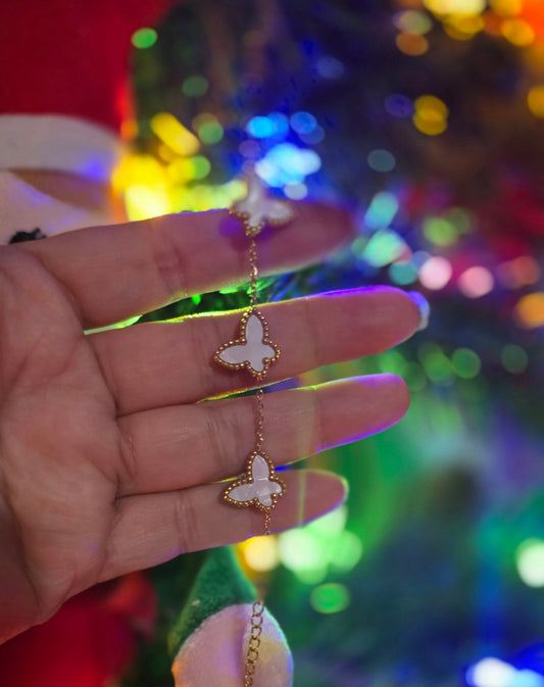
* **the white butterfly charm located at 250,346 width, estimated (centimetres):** 1.3
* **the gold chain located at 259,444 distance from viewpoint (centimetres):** 21.1
